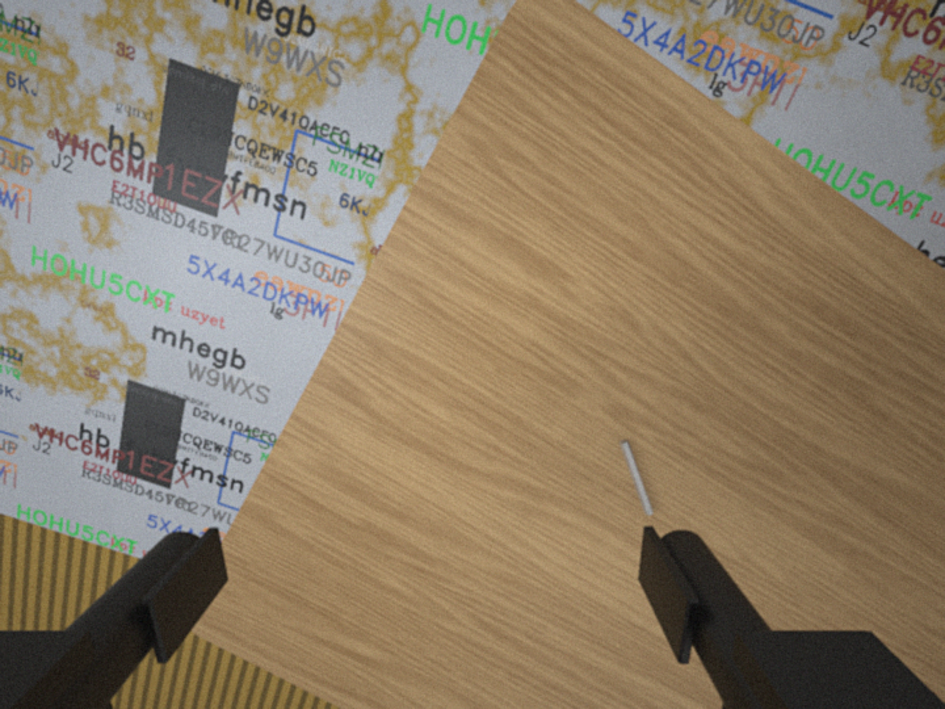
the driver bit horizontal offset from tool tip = Right 9.2 cm
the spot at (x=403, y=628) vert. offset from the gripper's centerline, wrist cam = Down 14.7 cm
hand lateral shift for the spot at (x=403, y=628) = Left 3.2 cm
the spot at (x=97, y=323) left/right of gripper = Left
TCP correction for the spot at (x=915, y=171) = Right 19.2 cm; up 10.3 cm
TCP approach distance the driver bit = 10.0 cm
